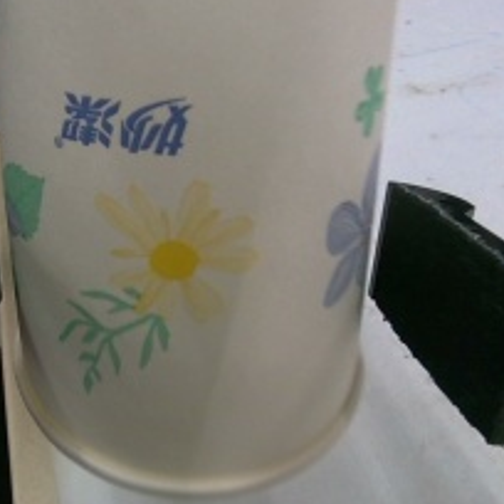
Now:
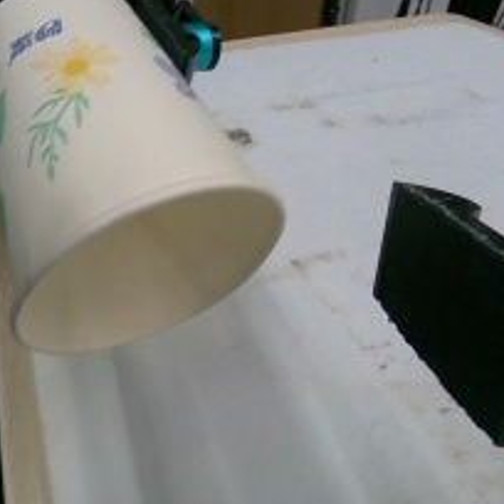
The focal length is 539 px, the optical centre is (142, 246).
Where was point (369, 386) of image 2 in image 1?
[415, 400]
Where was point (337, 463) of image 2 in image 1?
[381, 492]
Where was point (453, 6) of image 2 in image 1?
out of view
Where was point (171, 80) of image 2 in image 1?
moved
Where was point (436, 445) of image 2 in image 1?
[496, 471]
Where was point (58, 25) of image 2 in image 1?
moved
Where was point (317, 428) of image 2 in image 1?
[357, 451]
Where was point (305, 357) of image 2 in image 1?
hidden
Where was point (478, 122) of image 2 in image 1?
out of view
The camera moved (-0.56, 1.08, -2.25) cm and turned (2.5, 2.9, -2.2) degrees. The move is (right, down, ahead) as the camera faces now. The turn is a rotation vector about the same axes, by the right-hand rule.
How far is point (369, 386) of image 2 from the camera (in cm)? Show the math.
In image 1: (415, 400)
Lens distortion: small
Corrected for the turn = (415, 400) rotated by (-2.5, -2.9, 2.2) degrees = (379, 432)
Parallax in y = 432 - 386 = 46 px
Pixels from centre = 432 - 246 = 186 px
Depth = (focal length * move down - pixels from centre * move ahead) / parallax = (539 * 1.08 - 186 * (-2.25)) / 46 = (582.12 - (-418.5)) / 46 = 1000.62 / 46 = 21.8 cm
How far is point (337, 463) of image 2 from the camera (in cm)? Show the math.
In image 1: (381, 492)
Lens distortion: small
Corrected for the turn = (381, 492) rotated by (-2.5, -2.9, 2.2) degrees = (344, 524)
Parallax in y = 524 - 463 = 61 px
Pixels from centre = 524 - 246 = 278 px
Depth = (focal length * move down - pixels from centre * move ahead) / parallax = (539 * 1.08 - 278 * (-2.25)) / 61 = (582.12 - (-625.5)) / 61 = 1207.62 / 61 = 19.8 cm
